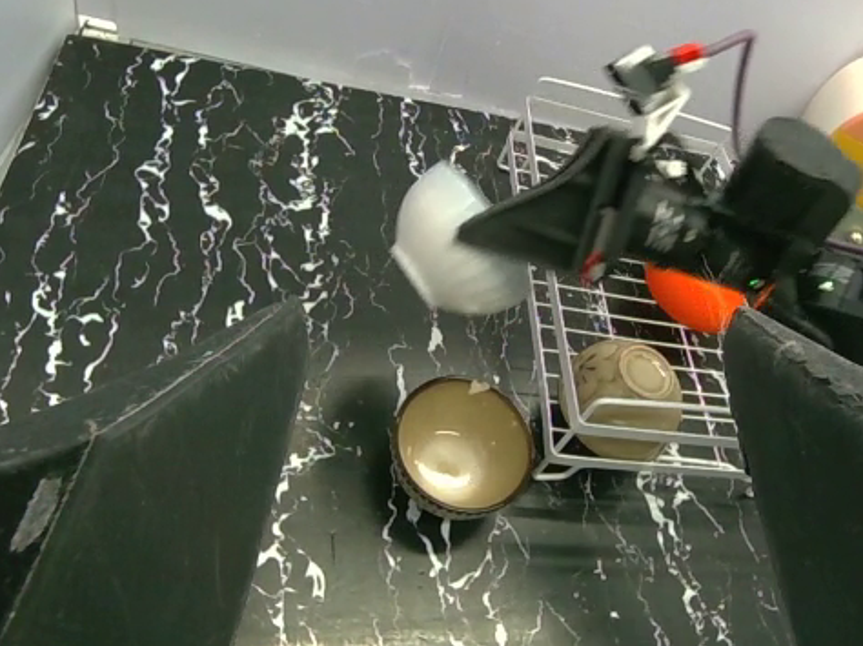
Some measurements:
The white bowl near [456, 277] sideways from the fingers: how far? 4.3 cm left
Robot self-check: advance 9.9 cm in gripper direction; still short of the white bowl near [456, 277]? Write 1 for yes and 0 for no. 1
